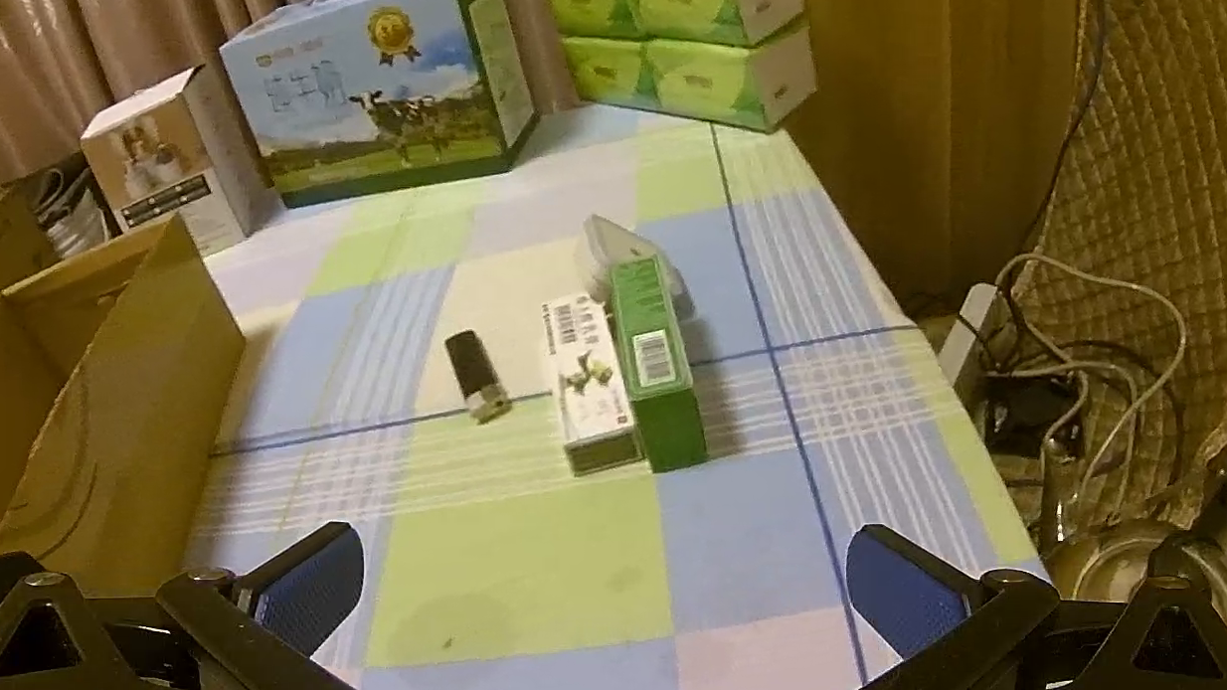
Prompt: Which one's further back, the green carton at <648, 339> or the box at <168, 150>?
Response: The more distant is the box.

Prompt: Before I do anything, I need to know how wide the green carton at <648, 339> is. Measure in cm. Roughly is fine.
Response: About 3 centimetres, judging by the image.

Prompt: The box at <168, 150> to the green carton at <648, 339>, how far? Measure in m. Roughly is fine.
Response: Roughly 0.58 metres.

